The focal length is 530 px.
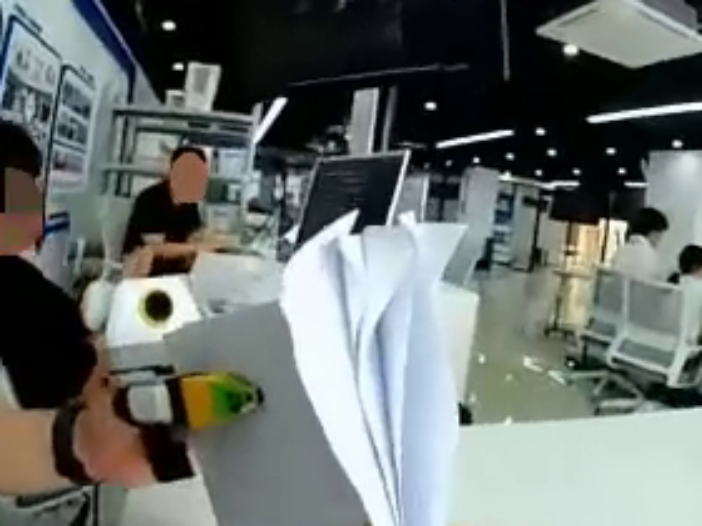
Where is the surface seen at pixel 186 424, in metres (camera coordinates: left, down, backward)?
(0.092, 0.087, -0.272)

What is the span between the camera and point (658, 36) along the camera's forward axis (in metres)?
2.766

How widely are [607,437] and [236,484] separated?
655 millimetres

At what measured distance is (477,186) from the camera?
5.391 meters

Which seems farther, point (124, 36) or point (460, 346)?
point (124, 36)

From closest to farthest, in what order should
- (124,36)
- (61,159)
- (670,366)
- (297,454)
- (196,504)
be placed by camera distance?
(297,454) → (196,504) → (670,366) → (61,159) → (124,36)

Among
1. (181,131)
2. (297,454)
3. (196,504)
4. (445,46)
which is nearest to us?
(297,454)

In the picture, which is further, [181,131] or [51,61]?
[181,131]

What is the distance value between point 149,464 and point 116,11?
183.36 inches

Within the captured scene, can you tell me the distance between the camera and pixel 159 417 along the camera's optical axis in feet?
0.918

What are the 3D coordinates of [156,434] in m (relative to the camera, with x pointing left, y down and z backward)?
(0.136, 0.116, -0.334)

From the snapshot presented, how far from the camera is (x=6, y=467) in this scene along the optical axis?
347mm

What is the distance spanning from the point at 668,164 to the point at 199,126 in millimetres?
5387

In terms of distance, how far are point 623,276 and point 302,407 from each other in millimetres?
3083

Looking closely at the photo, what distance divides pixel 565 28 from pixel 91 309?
11.680ft

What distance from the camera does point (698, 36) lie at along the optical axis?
259.4 cm

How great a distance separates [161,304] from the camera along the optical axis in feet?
1.163

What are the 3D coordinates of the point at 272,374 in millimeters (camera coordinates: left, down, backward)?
(38, 53, -246)

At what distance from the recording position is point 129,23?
4.327 m

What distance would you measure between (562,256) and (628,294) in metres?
2.359

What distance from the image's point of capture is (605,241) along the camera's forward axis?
486.5 cm

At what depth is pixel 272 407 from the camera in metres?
0.248

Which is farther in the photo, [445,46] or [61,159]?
[61,159]
